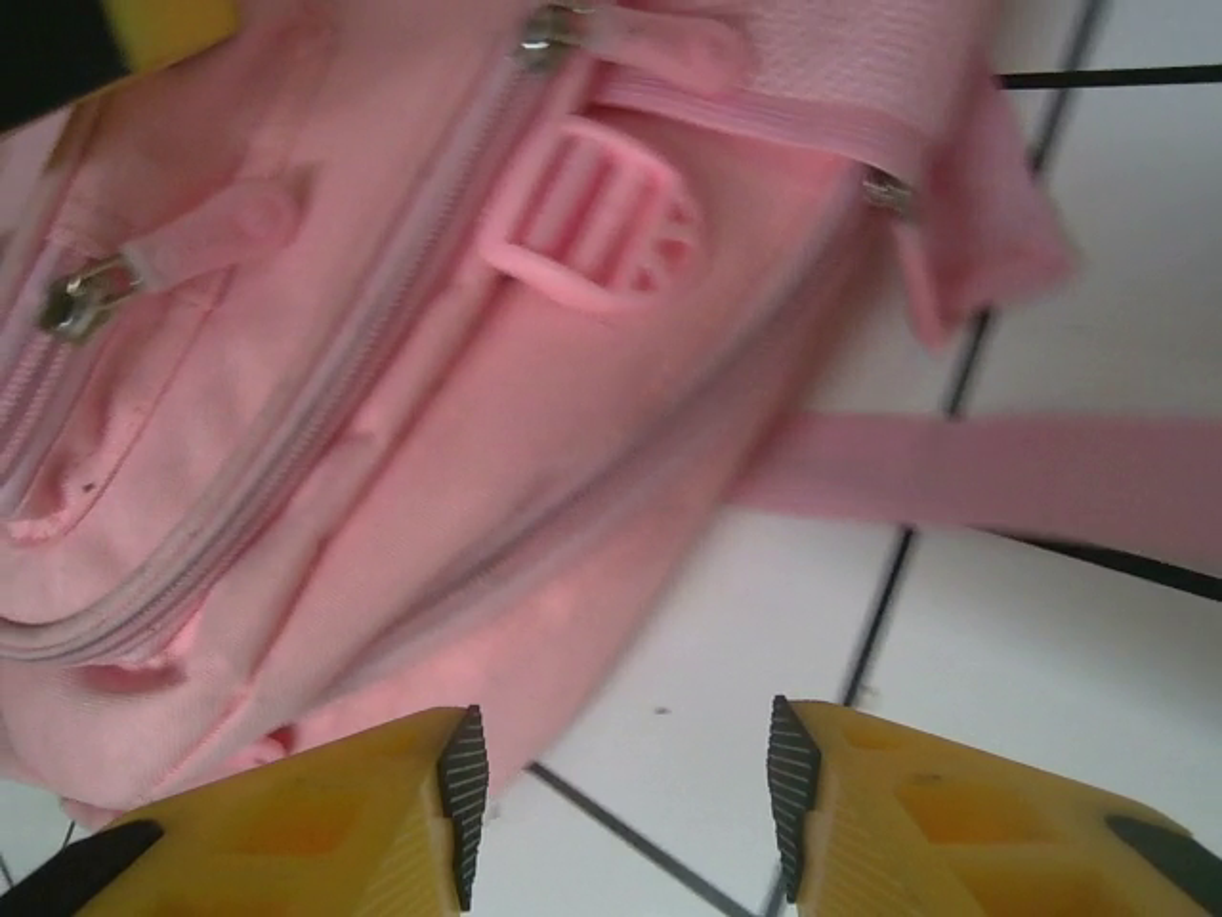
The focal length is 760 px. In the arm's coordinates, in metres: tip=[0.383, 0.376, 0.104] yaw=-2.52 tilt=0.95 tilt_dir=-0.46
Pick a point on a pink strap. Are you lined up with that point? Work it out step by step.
Pink strap: pixel (991, 478)
Where the gripper would land if lowered straight down: (853, 735)
Offset right in the picture ≈ 0.036 m
Offset up in the picture ≈ 0.050 m
Picture right, in the arm's axes = (cos(yaw), sin(yaw)) = (cos(-2.52), sin(-2.52)) = (-0.813, -0.582)
Picture up, in the arm's axes = (-sin(yaw), cos(yaw)) = (0.582, -0.813)
Move = offset right × picture right + offset up × picture up = 0.036 × (-0.813, -0.582) + 0.050 × (0.582, -0.813) = (0.000, -0.062) m
Target = tip + move = (0.383, 0.376) + (0.000, -0.062) = (0.383, 0.314) m
Distance to move = √(0.000² + (-0.062)²) = 0.062 m
Lined up (within 0.02 m)? 0.062 ≥ 0.02, so no
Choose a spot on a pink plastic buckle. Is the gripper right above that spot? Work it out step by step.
Pink plastic buckle: pixel (592, 230)
Where the gripper would land if lowered straight down: (853, 735)
Offset right in the picture ≈ -0.016 m
Offset up in the picture ≈ 0.091 m
Picture right, in the arm's axes = (cos(yaw), sin(yaw)) = (cos(-2.52), sin(-2.52)) = (-0.813, -0.582)
Picture up, in the arm's axes = (-sin(yaw), cos(yaw)) = (0.582, -0.813)
Move = offset right × picture right + offset up × picture up = -0.016 × (-0.813, -0.582) + 0.091 × (0.582, -0.813) = (0.066, -0.065) m
Target = tip + move = (0.383, 0.376) + (0.066, -0.065) = (0.449, 0.311) m
Distance to move = √(0.066² + (-0.065)²) = 0.093 m
Lined up (within 0.02 m)? 0.093 ≥ 0.02, so no
